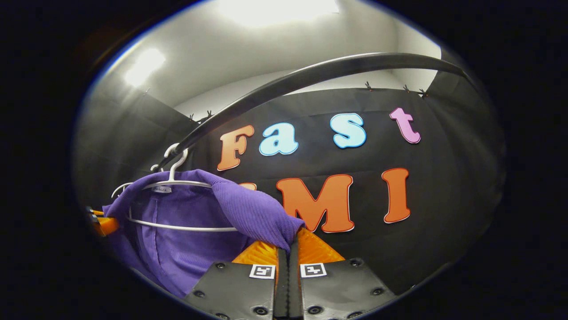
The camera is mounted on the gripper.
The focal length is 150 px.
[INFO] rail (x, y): <310, 80>
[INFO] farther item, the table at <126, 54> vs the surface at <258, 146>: can't see any table
